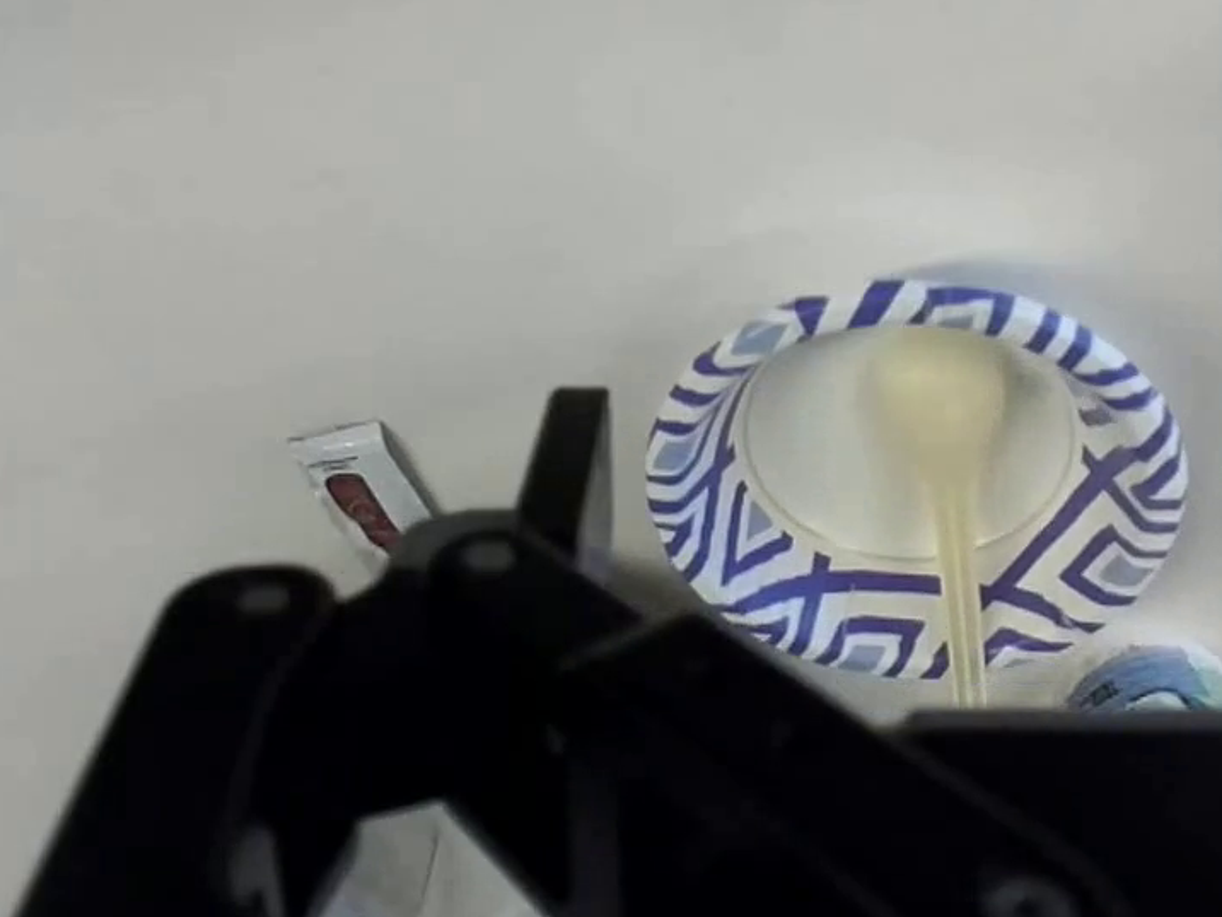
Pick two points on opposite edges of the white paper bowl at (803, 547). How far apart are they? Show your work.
Actual size: about 15.0 cm
Edge pixels: (647, 451), (1183, 508)
Apparent size = sqrt((1183 - 647)^2 + (508 - 451)^2) = 539 px
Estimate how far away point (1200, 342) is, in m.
0.35
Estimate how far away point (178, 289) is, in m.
0.39
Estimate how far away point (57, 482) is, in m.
0.45
